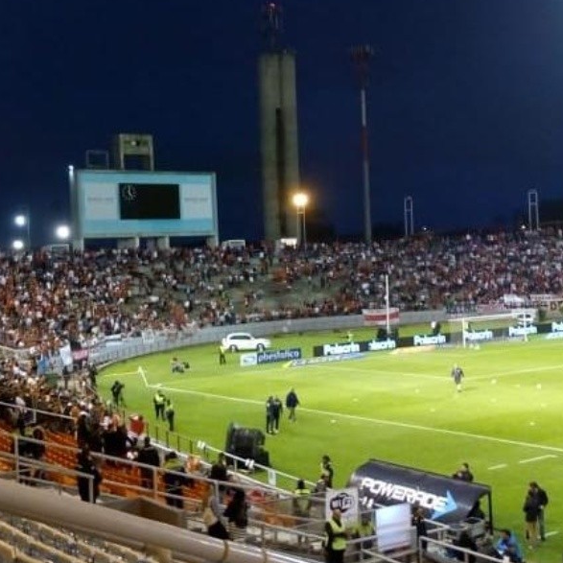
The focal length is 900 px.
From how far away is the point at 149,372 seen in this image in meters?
46.8

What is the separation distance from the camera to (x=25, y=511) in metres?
2.09

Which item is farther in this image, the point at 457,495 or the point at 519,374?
the point at 519,374

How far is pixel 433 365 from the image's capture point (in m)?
44.4

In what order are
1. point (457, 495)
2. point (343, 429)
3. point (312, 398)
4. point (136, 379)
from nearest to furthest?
point (457, 495) → point (343, 429) → point (312, 398) → point (136, 379)

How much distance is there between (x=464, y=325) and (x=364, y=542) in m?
37.0

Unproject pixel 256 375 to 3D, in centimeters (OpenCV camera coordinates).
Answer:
(-121, 455, 4348)

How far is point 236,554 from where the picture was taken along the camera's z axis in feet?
8.06

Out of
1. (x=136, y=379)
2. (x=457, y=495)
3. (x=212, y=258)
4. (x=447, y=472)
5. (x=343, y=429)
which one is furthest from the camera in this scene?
(x=212, y=258)

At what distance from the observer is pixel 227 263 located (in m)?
75.3

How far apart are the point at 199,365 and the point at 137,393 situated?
365 inches

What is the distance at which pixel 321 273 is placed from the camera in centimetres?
7733

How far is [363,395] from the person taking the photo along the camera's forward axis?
36.2m

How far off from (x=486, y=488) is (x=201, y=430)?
1544cm

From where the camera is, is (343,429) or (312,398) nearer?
(343,429)

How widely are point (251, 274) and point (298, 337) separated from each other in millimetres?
13571

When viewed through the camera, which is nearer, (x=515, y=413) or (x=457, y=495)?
(x=457, y=495)

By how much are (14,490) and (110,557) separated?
4.86 metres

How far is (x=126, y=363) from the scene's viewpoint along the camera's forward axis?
5151 cm

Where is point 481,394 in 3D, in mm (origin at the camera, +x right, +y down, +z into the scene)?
(7838, 4427, 34949)

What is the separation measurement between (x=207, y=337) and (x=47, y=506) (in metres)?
59.2

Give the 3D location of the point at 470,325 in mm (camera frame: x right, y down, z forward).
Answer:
(13050, 3050, 61737)

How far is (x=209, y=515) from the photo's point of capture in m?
9.81
